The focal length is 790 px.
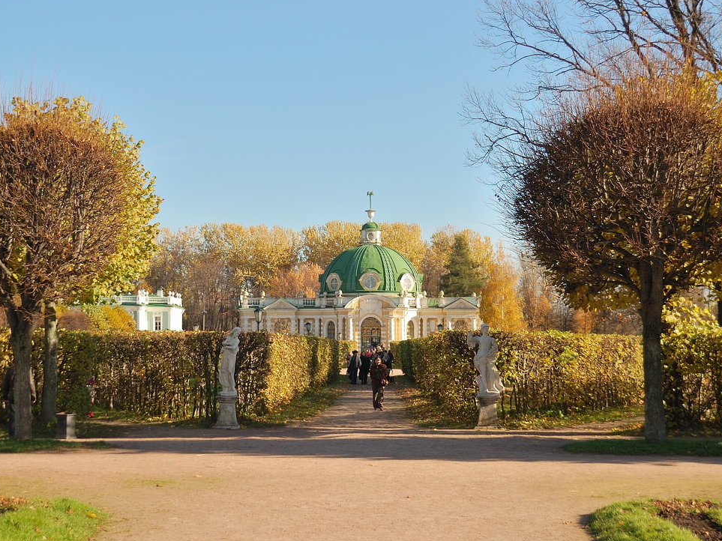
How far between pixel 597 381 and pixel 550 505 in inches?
448

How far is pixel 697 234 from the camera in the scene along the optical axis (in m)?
13.2

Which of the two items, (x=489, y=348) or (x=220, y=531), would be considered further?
(x=489, y=348)

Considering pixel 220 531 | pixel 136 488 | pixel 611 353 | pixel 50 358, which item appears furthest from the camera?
pixel 611 353

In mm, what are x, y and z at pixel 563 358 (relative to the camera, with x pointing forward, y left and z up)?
(18220, -4651, -2024)

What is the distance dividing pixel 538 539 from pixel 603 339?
1440 cm

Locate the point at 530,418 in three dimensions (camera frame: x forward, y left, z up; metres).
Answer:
(17.22, -3.68, -3.22)

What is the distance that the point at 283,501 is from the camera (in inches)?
347

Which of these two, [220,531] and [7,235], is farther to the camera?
[7,235]

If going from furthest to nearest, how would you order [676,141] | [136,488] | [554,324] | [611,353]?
1. [554,324]
2. [611,353]
3. [676,141]
4. [136,488]

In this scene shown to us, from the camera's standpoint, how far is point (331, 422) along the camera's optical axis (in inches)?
737

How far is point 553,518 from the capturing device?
795 cm

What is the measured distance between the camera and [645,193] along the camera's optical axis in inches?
507

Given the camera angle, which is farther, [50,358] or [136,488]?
[50,358]

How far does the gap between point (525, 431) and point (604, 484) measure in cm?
606

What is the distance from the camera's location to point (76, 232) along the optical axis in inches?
550

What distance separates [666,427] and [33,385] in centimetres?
1212

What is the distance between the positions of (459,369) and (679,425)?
16.8 ft

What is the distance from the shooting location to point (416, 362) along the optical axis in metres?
33.8

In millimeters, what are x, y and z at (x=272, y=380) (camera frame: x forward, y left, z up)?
(19262, 2155, -2676)

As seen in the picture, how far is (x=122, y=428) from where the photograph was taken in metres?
16.5

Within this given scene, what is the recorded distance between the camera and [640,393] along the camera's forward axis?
2108 cm

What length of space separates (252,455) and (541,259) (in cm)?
629
